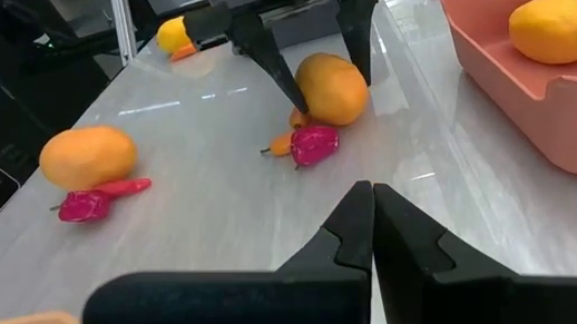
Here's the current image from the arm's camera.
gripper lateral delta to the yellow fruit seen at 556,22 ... 152 millimeters right.
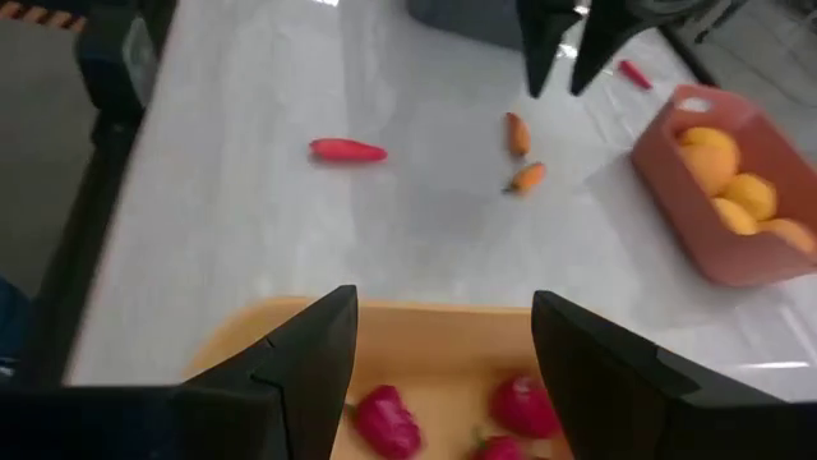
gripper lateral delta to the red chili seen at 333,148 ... 66 millimeters left.
